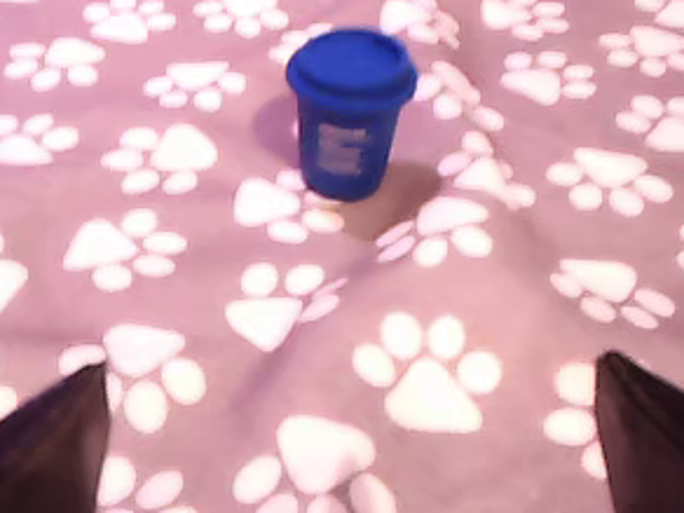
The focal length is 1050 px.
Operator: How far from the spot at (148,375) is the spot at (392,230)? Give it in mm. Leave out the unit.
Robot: 80
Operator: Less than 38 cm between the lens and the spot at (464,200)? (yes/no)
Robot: yes
